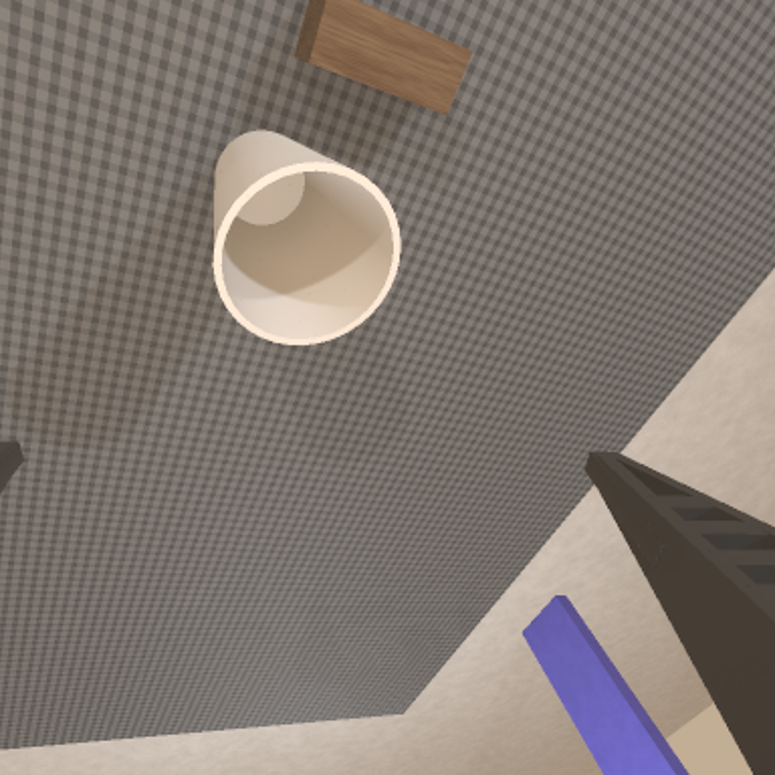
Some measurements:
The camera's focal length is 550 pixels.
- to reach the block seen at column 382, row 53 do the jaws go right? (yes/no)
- Yes.
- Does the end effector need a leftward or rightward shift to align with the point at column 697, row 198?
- Right.
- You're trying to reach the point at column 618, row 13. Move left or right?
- Right.
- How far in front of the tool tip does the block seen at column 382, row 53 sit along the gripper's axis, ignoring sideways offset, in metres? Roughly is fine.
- 0.21 m.
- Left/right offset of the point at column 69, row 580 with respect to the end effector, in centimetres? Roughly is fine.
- Left by 20 cm.
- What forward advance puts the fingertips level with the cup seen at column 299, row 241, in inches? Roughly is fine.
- 8 in.
